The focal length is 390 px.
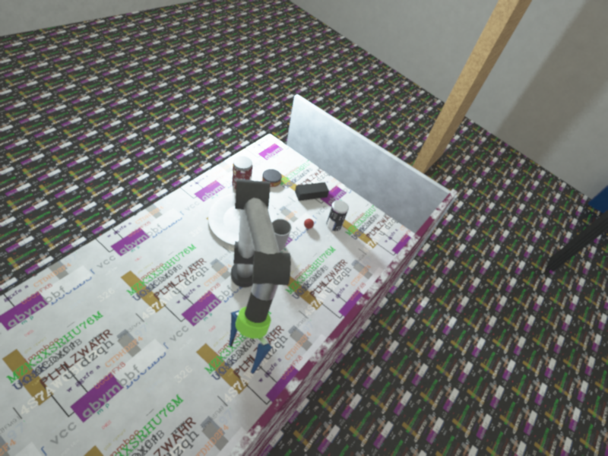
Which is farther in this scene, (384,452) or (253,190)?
(384,452)

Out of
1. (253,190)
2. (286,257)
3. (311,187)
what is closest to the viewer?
(286,257)

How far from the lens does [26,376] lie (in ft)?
3.51

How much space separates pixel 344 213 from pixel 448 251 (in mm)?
1215

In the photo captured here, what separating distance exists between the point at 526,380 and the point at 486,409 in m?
0.30

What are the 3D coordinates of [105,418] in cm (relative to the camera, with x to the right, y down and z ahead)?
(-53.3, 51.1, 104.0)

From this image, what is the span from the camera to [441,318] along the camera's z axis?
2109 mm

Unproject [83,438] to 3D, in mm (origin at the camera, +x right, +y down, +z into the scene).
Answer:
(-570, 546, 1004)

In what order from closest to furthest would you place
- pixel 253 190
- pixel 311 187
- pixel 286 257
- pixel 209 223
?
1. pixel 286 257
2. pixel 253 190
3. pixel 209 223
4. pixel 311 187

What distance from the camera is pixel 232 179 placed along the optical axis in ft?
5.19

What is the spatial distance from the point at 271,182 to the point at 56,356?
0.96 meters

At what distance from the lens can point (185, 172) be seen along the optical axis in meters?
2.45

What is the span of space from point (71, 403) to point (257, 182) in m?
0.79

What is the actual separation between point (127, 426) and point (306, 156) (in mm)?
1451

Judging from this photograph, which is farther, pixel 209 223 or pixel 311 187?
pixel 311 187

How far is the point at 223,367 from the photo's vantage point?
3.841 feet

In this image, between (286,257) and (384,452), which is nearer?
(286,257)

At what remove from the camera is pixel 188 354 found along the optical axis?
1177 mm

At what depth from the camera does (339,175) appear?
197.7cm

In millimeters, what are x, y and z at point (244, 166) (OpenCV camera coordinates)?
(-234, -243, 1522)

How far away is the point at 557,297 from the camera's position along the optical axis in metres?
2.33

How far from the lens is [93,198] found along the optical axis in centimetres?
221.6

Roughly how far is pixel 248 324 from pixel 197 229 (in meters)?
0.66
